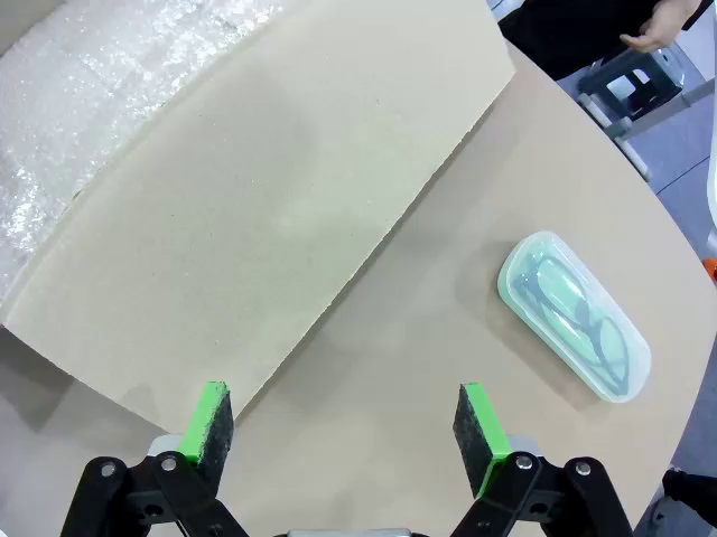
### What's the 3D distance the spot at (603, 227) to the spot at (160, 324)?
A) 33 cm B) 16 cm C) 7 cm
A

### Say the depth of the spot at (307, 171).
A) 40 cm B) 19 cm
B

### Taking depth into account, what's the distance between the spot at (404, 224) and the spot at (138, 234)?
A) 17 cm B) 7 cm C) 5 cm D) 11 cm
A

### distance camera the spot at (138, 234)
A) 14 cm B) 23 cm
A

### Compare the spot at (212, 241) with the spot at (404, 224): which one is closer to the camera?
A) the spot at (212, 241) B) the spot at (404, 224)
A

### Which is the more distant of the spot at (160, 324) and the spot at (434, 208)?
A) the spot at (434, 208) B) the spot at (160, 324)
A

